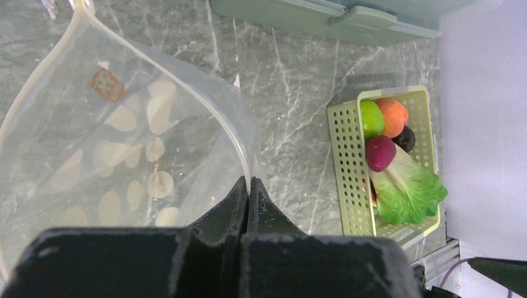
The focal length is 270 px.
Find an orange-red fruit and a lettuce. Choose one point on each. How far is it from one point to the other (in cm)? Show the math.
Orange-red fruit: at (394, 111), depth ≈ 49.7 cm
Lettuce: at (411, 190), depth ≈ 48.7 cm
Offset in the image plane ≈ 14.9 cm
Depth offset = 49.7 - 48.7 = 1.0 cm
Distance = √(offset in the image plane² + depth offset²) = √(14.9² + 1.0²) = 14.9 cm
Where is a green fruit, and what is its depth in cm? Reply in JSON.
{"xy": [370, 111], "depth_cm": 45.4}
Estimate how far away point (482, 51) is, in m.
0.673
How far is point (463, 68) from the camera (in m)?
0.711
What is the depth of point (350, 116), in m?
0.452
